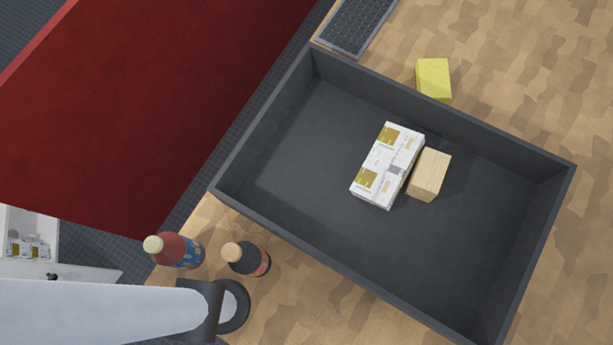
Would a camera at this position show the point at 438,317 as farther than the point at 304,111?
No

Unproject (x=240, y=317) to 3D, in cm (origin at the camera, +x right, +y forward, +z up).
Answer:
(-13.2, 75.0, -29.1)

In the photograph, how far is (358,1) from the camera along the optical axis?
3.252 feet

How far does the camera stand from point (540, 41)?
0.937 meters

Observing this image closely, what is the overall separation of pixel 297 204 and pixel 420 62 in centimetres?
44.6

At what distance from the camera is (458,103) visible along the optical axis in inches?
35.44

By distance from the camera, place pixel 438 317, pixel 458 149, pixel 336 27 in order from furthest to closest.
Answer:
pixel 336 27 > pixel 458 149 > pixel 438 317

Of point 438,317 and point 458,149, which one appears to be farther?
point 458,149

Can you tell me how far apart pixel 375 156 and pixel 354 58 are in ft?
0.926

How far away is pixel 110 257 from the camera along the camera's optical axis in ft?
4.798

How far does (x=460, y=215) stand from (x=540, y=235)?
164mm

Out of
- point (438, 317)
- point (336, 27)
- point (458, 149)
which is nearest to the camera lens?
point (438, 317)

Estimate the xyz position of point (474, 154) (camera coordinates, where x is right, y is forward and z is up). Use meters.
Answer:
(0.384, 0.855, 0.041)

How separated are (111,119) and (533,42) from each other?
1097mm

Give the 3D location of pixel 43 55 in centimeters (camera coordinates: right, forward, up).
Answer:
(-52.1, 74.1, 23.2)

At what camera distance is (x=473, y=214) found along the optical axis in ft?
2.668

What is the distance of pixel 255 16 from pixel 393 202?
0.916m

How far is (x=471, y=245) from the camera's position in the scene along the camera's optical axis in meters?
0.794

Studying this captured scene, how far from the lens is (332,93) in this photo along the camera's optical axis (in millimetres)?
928

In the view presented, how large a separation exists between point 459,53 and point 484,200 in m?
0.383

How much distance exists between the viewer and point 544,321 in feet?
2.436

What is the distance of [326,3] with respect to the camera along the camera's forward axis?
1768mm
